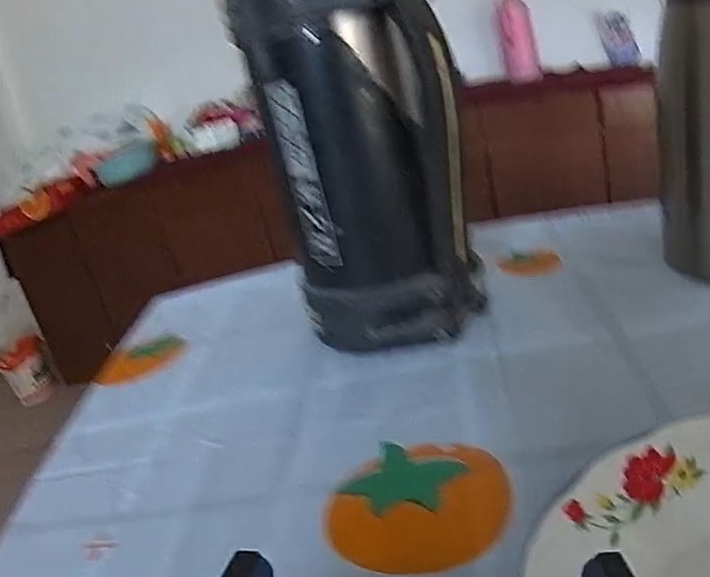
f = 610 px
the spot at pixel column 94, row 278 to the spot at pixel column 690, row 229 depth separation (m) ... 1.91
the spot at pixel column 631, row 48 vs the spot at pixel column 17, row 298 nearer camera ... spot at pixel column 631, row 48
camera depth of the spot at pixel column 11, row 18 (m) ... 2.31
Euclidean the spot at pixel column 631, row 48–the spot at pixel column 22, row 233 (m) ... 2.49
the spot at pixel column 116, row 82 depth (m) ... 2.41
